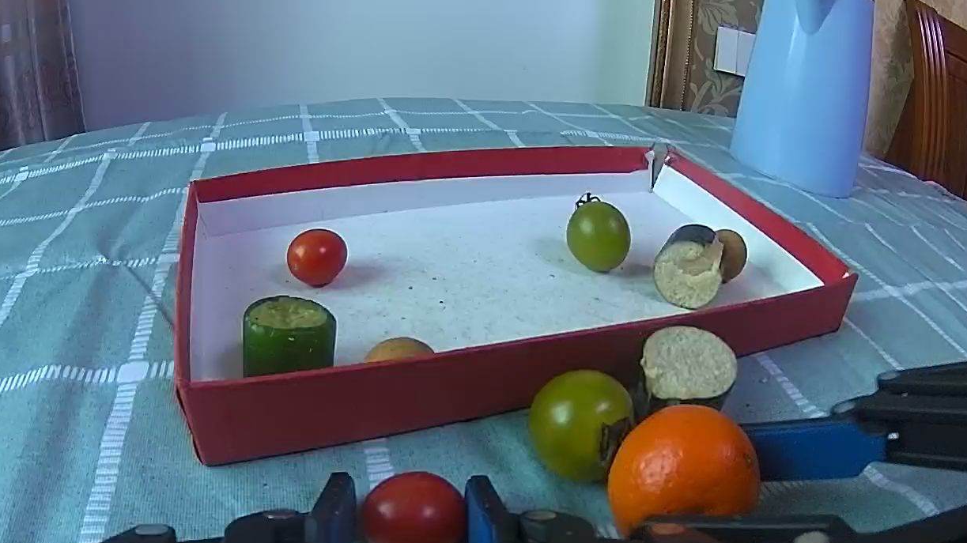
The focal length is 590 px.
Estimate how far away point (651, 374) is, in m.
0.183
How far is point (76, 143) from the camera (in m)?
0.532
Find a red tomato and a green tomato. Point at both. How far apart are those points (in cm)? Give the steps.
Red tomato: pixel (316, 257), depth ≈ 25.8 cm
Green tomato: pixel (597, 235), depth ≈ 27.7 cm
Gap in the image plane ≈ 13.5 cm
Depth gap = 27.7 − 25.8 = 1.9 cm
Straight-line distance = √(gap in the image plane² + depth gap²) = √(13.5² + 1.9²) = 13.6 cm
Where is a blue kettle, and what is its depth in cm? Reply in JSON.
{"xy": [806, 76], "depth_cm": 43.1}
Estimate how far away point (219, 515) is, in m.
0.163
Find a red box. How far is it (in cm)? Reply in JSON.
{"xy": [348, 400], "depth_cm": 17.5}
